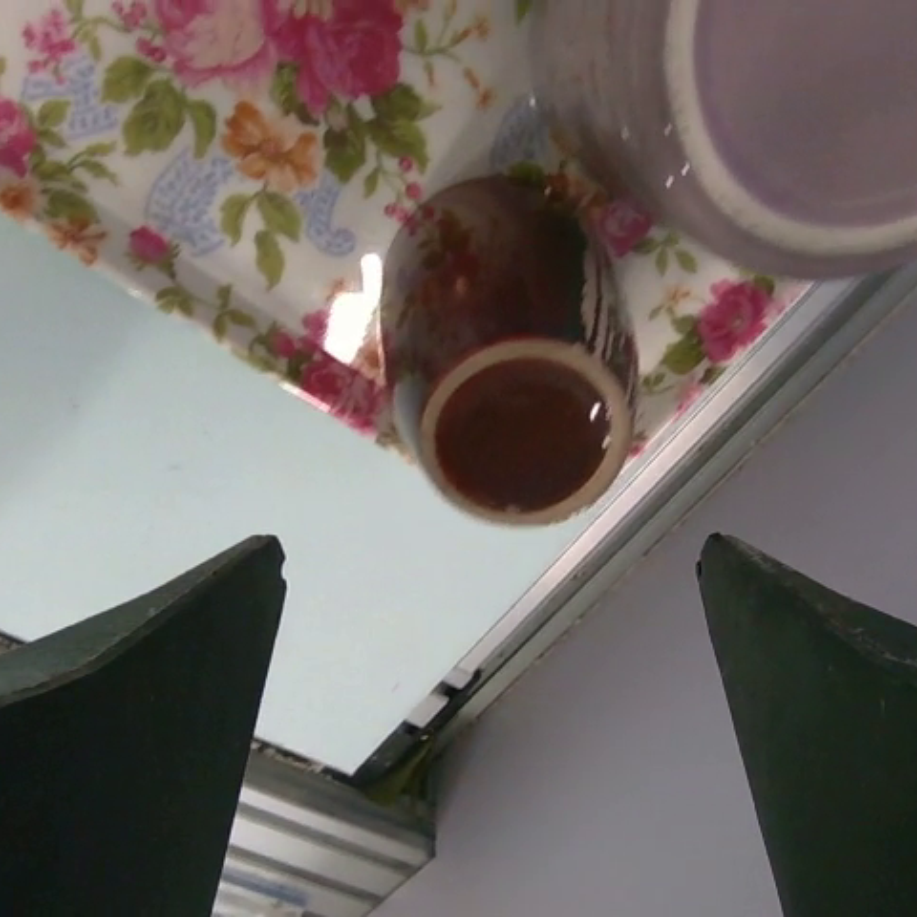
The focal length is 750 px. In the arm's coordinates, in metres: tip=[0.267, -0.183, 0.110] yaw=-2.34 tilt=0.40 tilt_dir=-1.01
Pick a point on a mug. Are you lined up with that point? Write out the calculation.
Mug: pixel (507, 323)
Spot straight below the gripper: (486, 530)
Offset right in the image ≈ 0.006 m
Offset up in the image ≈ 0.042 m
Image right, in the arm's axes = (cos(yaw), sin(yaw)) = (cos(-2.34), sin(-2.34)) = (-0.696, -0.718)
Image up, in the arm's axes = (-sin(yaw), cos(yaw)) = (0.718, -0.696)
Move = offset right * image right + offset up * image up = 0.006 * (-0.696, -0.718) + 0.042 * (0.718, -0.696) = (0.026, -0.034) m
Target = tip + move = (0.267, -0.183) + (0.026, -0.034) = (0.293, -0.217) m
Length of the move = sqrt(0.026^2 + (-0.034)^2) = 0.043 m
Lined up (within 0.02 m)? 0.043 >= 0.02, so no
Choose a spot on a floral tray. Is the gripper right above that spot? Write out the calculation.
Floral tray: pixel (230, 153)
Spot straight below the gripper: (486, 530)
Offset right in the image ≈ -0.059 m
Offset up in the image ≈ 0.065 m
Image right, in the arm's axes = (cos(yaw), sin(yaw)) = (cos(-2.34), sin(-2.34)) = (-0.696, -0.718)
Image up, in the arm's axes = (-sin(yaw), cos(yaw)) = (0.718, -0.696)
Move = offset right * image right + offset up * image up = -0.059 * (-0.696, -0.718) + 0.065 * (0.718, -0.696) = (0.088, -0.003) m
Target = tip + move = (0.267, -0.183) + (0.088, -0.003) = (0.355, -0.186) m
Length of the move = sqrt(0.088^2 + (-0.003)^2) = 0.088 m
Lined up (within 0.02 m)? 0.088 >= 0.02, so no
